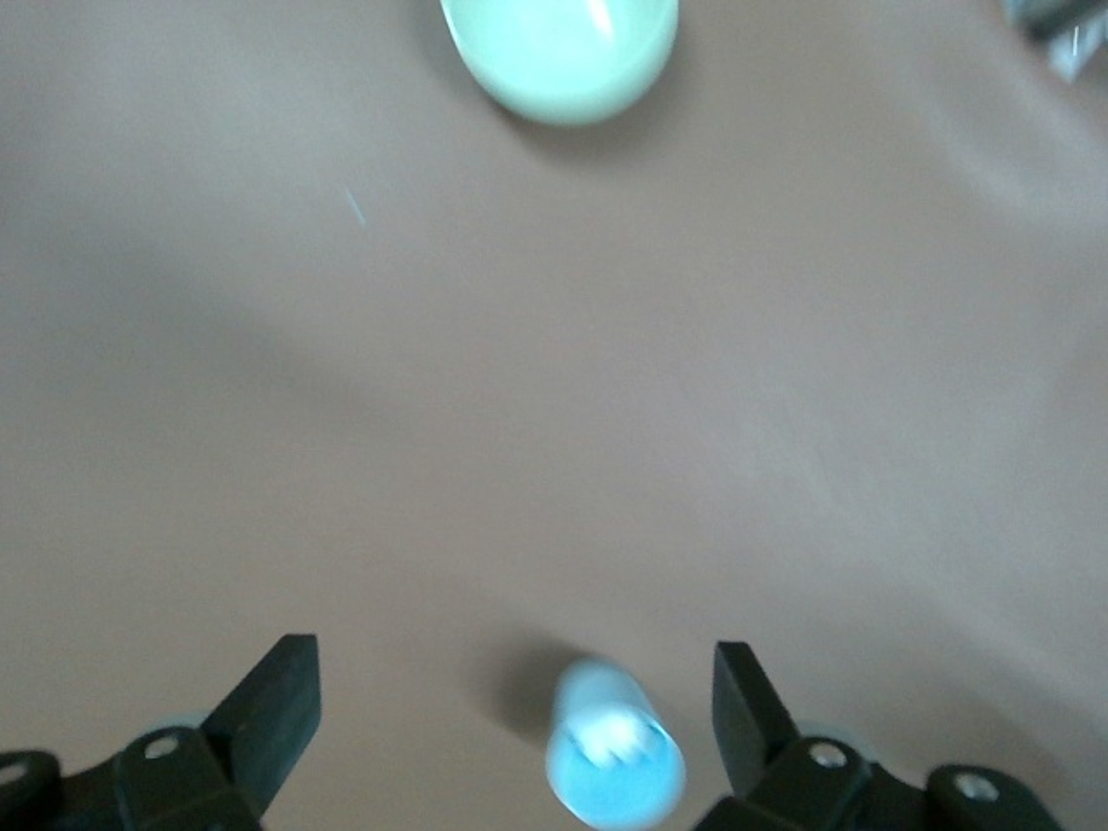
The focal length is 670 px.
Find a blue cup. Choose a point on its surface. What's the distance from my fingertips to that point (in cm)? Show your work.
Where the fingertips would meet: at (517, 676), depth ≈ 16.4 cm
Blue cup: at (613, 760), depth ≈ 43.5 cm
Forward = object depth - fingertip depth = 43.5 - 16.4 = 27.1 cm
Right of the fingertips ≈ 4.6 cm
Down from the fingertips ≈ 15.8 cm
Straight-line distance = √(forward² + right² + down²) = √(27.1² + 4.6² + 15.8²) = 31.7 cm
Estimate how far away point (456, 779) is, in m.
0.48
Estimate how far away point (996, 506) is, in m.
0.49
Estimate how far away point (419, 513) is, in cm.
46.0
